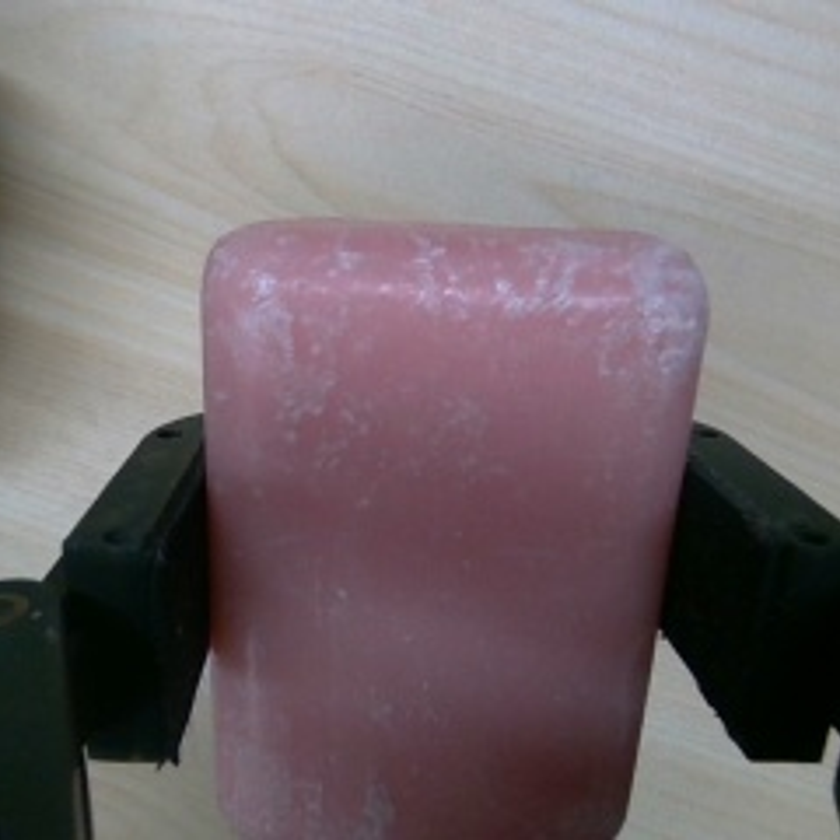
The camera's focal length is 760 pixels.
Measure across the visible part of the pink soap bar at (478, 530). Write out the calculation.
Real span ~ 4.4 cm
Edges: (215, 530), (670, 530)
Apparent span = 670 - 215 = 455 px
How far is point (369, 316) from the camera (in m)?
0.07
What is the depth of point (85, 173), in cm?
18.8
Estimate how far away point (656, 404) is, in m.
0.07
